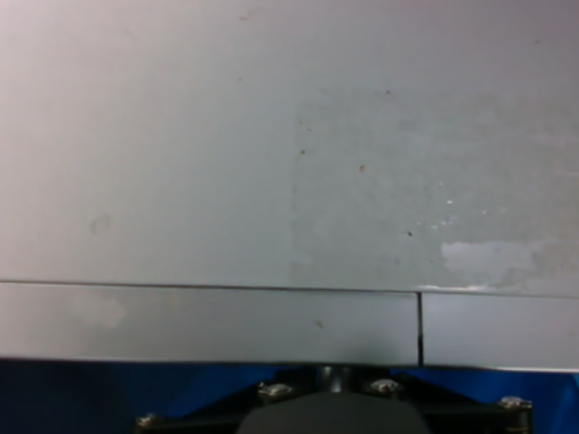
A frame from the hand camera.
distance from the spot at (389, 255) to the spot at (530, 141) in inches?
2.4 in
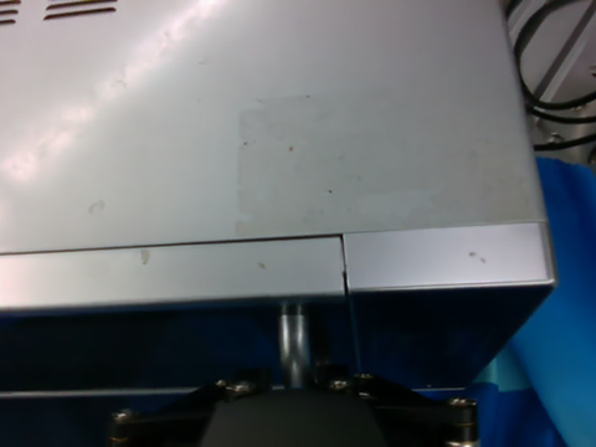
distance from the spot at (510, 420) to the spot at (257, 196) in inches?
12.1 in
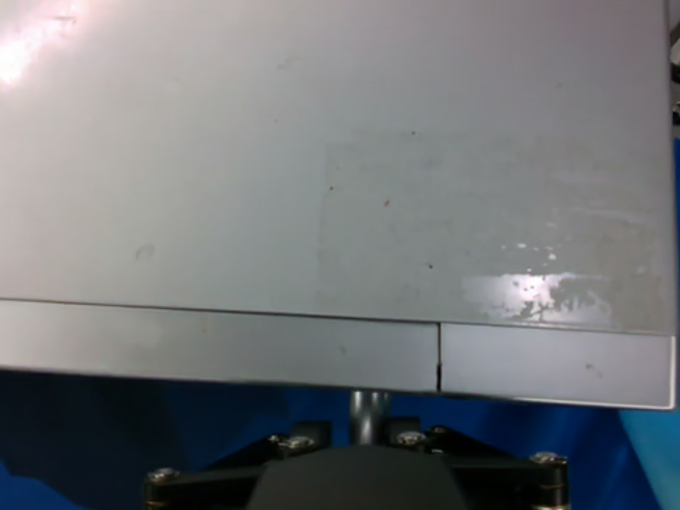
distance from the spot at (593, 84) to the spot at (157, 240) in inches?
6.3 in
